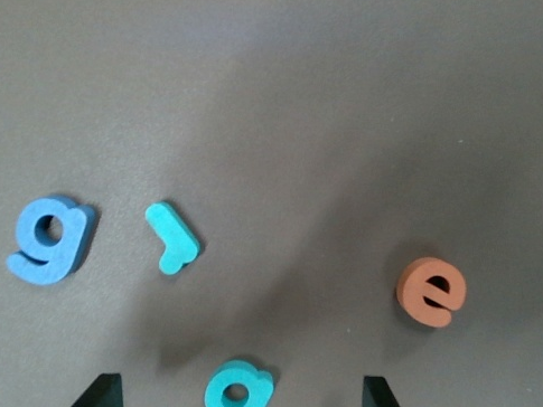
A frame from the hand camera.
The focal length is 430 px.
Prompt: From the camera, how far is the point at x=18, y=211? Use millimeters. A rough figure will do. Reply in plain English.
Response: That's 166 mm.

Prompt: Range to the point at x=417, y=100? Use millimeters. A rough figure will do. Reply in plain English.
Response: About 167 mm.

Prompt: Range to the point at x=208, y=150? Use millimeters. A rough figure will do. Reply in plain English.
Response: Roughly 167 mm.

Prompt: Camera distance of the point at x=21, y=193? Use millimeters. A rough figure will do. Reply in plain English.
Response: Close to 166 mm.

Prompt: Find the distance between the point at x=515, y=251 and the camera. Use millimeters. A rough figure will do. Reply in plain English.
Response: Approximately 173 mm.

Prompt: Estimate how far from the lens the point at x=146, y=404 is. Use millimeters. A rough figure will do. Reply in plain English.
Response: Estimated at 173 mm.

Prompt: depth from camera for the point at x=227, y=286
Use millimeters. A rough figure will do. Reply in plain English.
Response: I'd estimate 170 mm.

